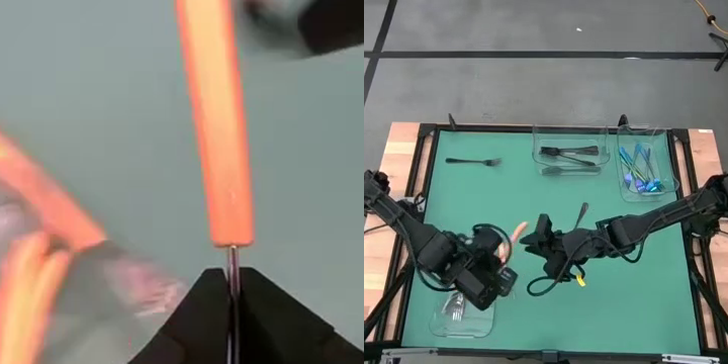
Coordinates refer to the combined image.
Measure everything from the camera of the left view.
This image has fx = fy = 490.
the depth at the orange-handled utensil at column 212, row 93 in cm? 9.3 centimetres
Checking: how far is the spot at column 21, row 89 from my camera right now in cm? 31.4 centimetres
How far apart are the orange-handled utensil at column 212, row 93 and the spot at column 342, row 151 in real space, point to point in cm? 29.6 centimetres
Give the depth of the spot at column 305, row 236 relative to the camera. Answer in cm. 35.4 centimetres
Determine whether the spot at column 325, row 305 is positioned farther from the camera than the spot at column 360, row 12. Yep
